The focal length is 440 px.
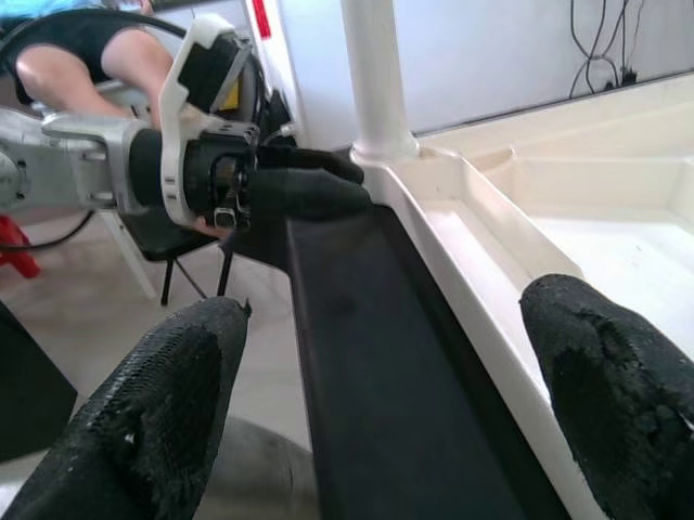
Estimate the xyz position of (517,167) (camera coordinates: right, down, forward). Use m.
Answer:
(0.121, -0.063, 0.313)

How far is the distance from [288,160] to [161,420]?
0.863 feet

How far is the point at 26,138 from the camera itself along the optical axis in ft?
0.79

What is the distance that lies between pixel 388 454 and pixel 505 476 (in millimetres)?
43

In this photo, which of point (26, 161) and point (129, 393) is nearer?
point (129, 393)

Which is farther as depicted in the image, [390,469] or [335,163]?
[335,163]

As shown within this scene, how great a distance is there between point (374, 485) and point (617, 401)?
0.384ft

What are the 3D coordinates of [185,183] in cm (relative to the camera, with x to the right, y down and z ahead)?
(-9.1, -4.0, 24.5)

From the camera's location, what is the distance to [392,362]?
203 millimetres

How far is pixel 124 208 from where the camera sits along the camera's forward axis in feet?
0.87

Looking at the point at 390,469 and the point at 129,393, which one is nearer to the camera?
the point at 129,393

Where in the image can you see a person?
[76, 53]

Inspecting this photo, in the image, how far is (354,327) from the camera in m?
0.22

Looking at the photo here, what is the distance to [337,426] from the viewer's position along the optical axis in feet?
0.59

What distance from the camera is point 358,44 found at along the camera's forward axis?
0.28 m

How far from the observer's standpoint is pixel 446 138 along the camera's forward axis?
32.3 centimetres

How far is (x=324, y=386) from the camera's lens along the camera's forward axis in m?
0.20

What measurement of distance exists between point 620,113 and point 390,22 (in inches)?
7.16
